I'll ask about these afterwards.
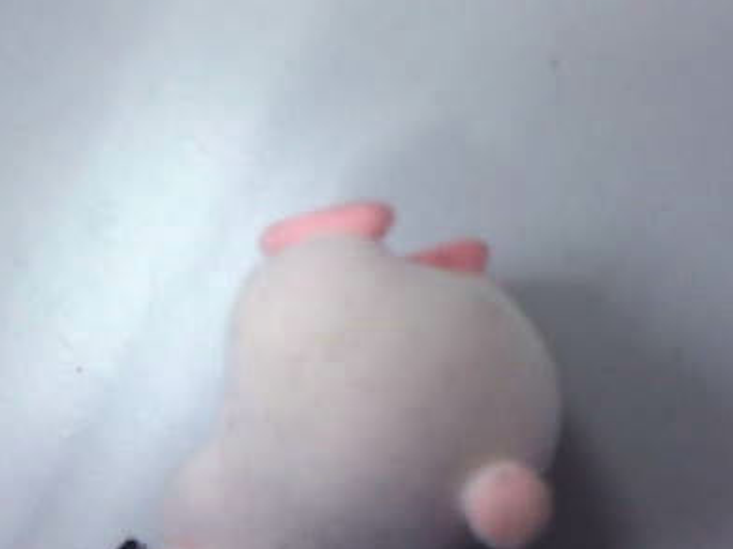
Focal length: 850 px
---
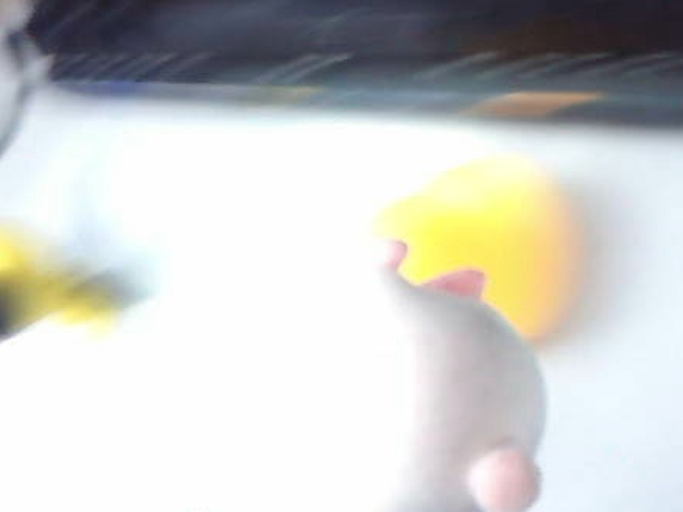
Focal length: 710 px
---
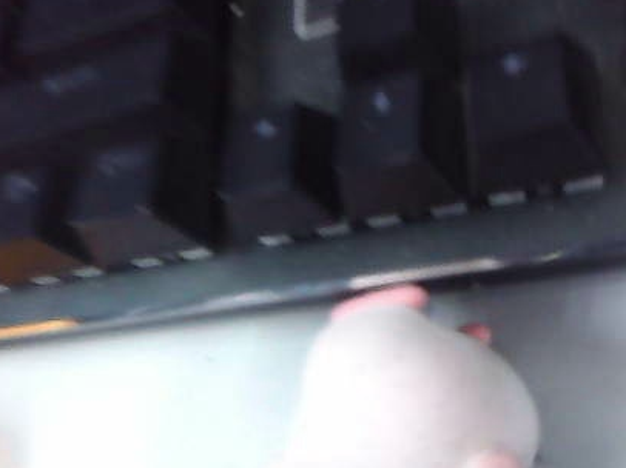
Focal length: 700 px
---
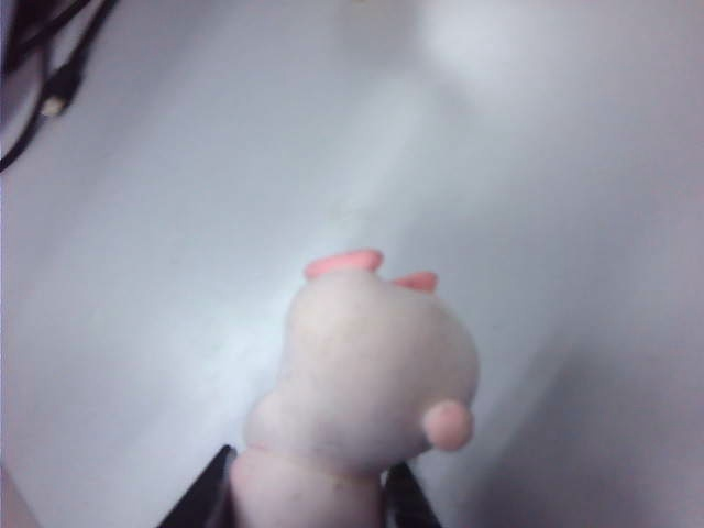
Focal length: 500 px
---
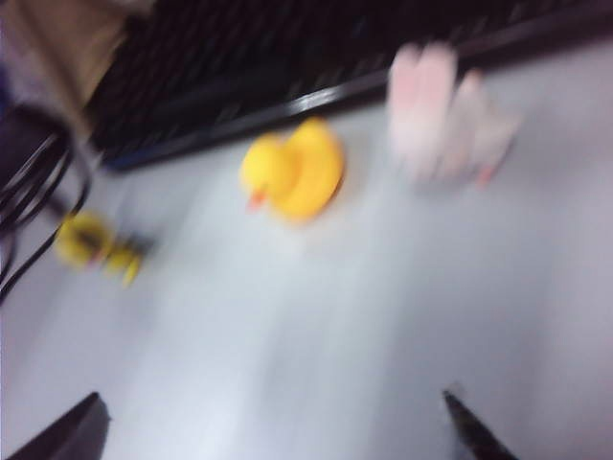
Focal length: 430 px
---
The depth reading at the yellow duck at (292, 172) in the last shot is twenty-one centimetres.
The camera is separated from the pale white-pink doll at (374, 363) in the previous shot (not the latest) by eight centimetres.
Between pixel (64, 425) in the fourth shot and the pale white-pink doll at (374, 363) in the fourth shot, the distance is seventeen centimetres.
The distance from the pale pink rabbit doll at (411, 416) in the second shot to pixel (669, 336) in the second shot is ten centimetres.
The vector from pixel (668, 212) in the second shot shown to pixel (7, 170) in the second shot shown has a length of twenty-six centimetres.
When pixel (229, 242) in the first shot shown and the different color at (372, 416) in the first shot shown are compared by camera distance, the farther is pixel (229, 242) in the first shot shown.
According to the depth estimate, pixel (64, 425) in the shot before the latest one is nineteen centimetres from the camera.
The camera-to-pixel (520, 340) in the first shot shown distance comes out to eight centimetres.
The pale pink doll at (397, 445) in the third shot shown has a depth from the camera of eight centimetres.
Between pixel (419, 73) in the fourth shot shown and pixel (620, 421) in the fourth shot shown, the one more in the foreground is pixel (620, 421) in the fourth shot shown.
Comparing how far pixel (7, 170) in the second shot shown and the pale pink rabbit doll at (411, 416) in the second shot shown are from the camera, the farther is pixel (7, 170) in the second shot shown.
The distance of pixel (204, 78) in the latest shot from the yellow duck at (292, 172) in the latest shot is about eleven centimetres.
